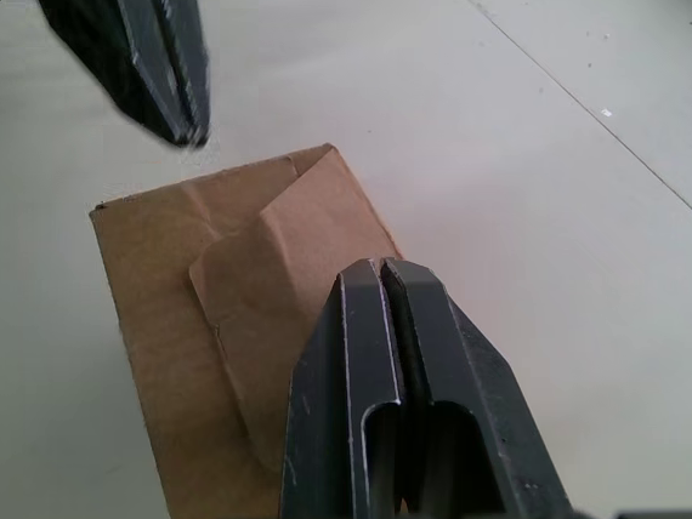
the point at (306, 389) depth (centimeters) = 6.4
farther of the point at (476, 385) and the point at (135, 256) = point at (135, 256)
far object the point at (102, 206) vs the point at (260, 505) = point at (102, 206)
camera depth of the point at (123, 39) (centimeters) = 10.2
range to the point at (290, 224) (centimeters) = 11.6
the point at (102, 206)–the point at (306, 389) distance (centimeters) = 8.5
